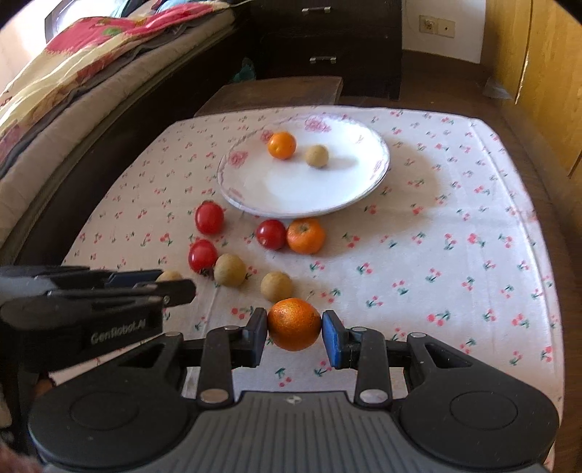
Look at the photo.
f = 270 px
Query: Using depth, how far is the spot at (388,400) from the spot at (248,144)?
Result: 323 millimeters
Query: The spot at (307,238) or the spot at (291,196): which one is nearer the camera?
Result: The spot at (307,238)
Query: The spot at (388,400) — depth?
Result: 55 millimeters
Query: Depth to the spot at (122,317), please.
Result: 102 millimeters
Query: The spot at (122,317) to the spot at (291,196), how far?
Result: 211 millimeters
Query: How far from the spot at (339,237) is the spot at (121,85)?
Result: 491 millimeters
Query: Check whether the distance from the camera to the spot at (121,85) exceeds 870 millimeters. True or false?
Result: False
